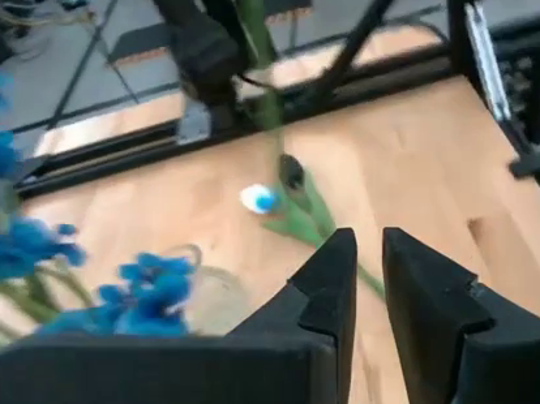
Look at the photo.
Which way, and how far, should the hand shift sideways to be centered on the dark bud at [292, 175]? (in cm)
Left 5.8 cm.
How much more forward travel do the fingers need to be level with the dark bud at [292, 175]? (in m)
0.405 m.
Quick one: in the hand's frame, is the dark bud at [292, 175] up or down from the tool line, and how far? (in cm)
Down 11.9 cm.
